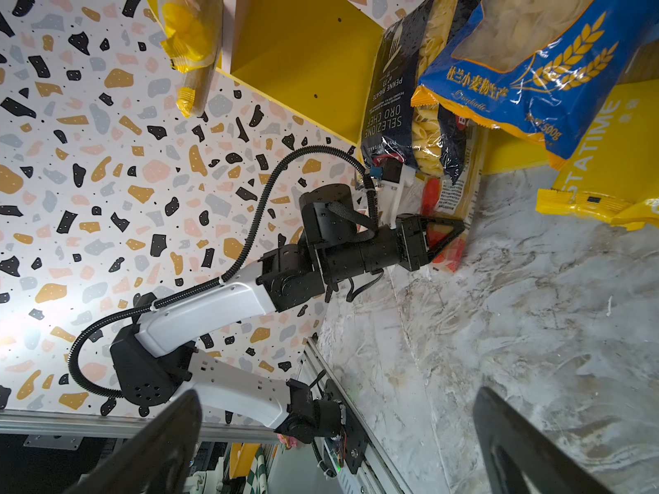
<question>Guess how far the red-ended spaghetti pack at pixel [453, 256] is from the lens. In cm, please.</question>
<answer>40.7cm</answer>
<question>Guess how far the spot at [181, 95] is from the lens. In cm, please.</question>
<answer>29.1cm</answer>
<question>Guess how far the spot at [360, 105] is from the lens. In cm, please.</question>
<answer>47.6cm</answer>
